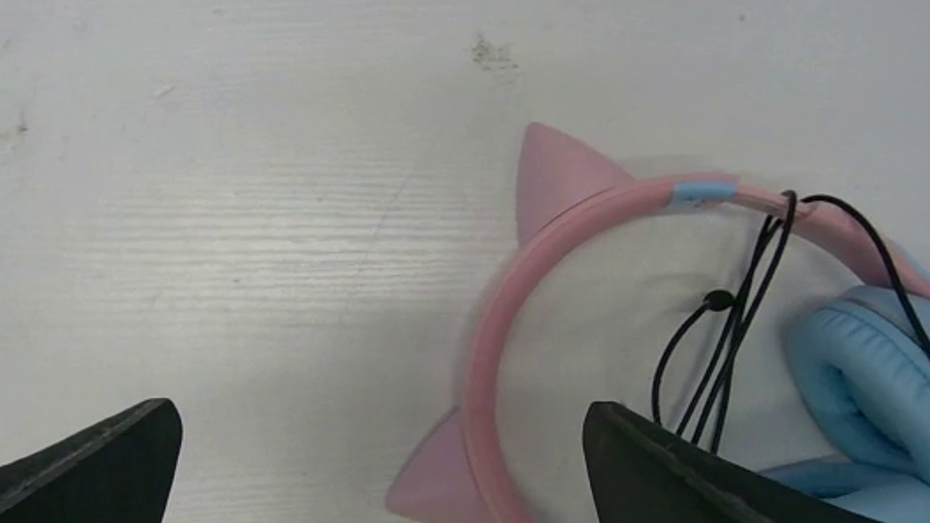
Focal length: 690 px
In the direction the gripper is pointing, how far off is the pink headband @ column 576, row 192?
5.8 inches or so.
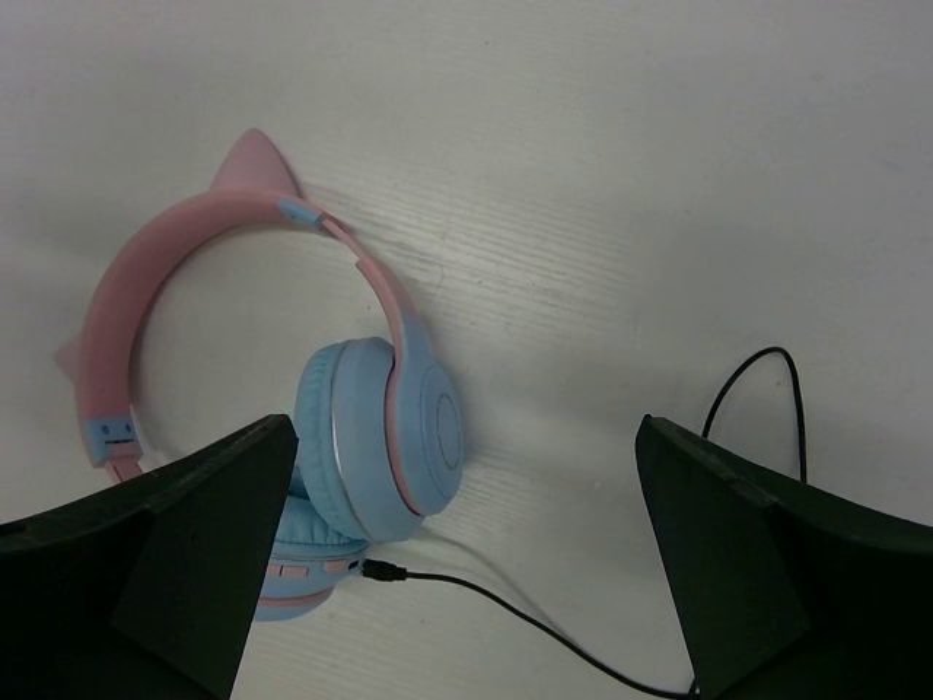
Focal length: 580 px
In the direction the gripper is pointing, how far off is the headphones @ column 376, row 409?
1.8 inches or so.
